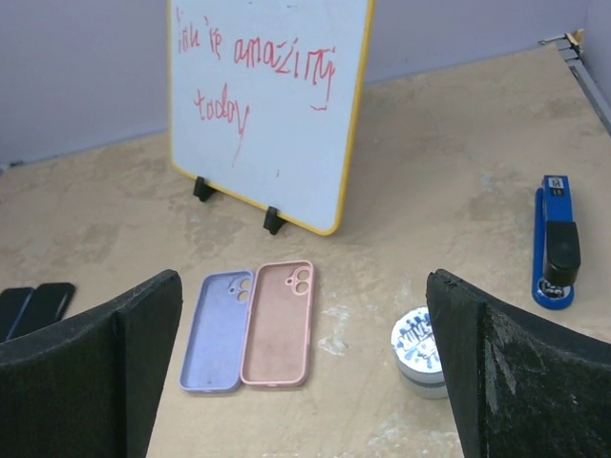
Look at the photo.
Along where the gripper points, the separation between its tips and the lilac case at 209,376 is 3.4 inches.
In camera coordinates, the pink silicone phone case at 279,317 has a depth of 19.2 inches.
Measured sideways from the fingers, the position of the pink silicone phone case at 279,317 is 1.3 inches left.
To be in line with the lilac case at 209,376, the fingertips should slide 4.4 inches left.
